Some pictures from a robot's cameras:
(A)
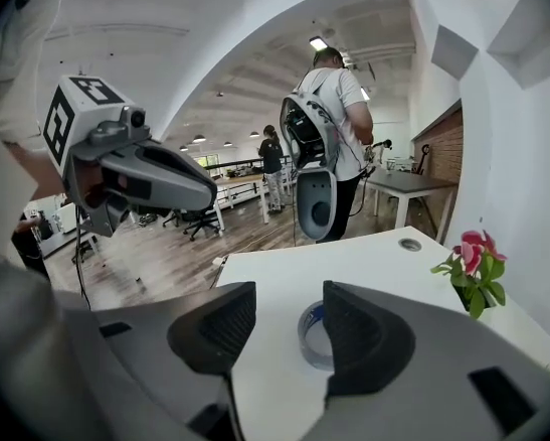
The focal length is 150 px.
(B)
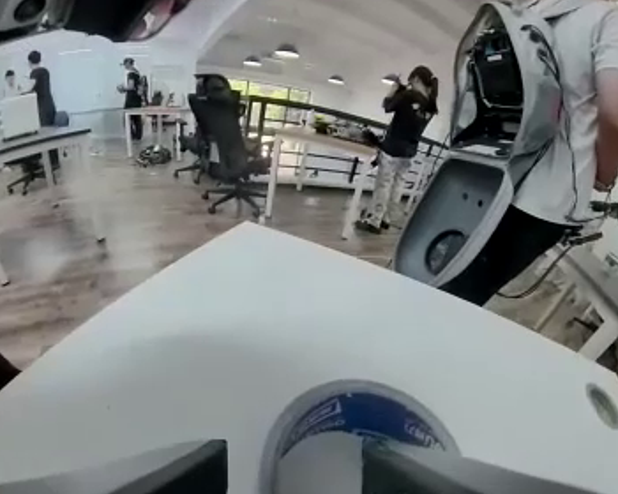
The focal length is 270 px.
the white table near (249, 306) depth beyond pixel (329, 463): 11 cm
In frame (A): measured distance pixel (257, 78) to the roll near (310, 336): 463 cm
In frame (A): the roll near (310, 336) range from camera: 20 cm
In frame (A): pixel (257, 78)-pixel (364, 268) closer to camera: pixel (364, 268)
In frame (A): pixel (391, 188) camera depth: 95 cm
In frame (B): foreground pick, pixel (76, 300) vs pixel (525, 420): pixel (525, 420)
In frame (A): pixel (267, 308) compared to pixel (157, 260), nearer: pixel (267, 308)
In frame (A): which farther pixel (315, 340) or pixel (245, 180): pixel (245, 180)
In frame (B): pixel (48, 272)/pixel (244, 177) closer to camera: pixel (48, 272)
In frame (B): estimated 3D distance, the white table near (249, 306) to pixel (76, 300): 142 cm
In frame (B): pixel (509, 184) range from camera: 58 cm
